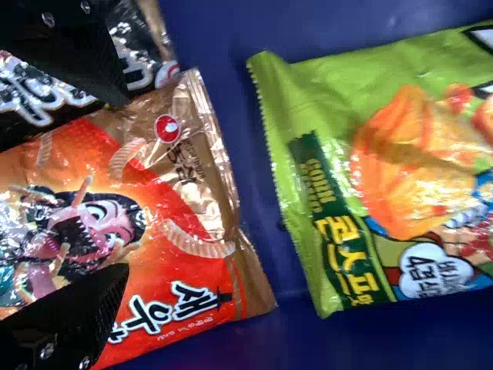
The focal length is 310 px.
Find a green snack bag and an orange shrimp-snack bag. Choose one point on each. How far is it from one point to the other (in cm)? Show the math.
Green snack bag: pixel (316, 169), depth ≈ 15.9 cm
Orange shrimp-snack bag: pixel (185, 223), depth ≈ 17.3 cm
Difference in the image plane ≈ 7.7 cm
Depth difference = 17.3 - 15.9 = 1.4 cm
Straight-line distance = √(difference in the image plane² + depth difference²) = √(7.7² + 1.4²) = 7.8 cm
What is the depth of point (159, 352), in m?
0.207
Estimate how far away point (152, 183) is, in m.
0.163
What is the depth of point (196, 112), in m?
0.161
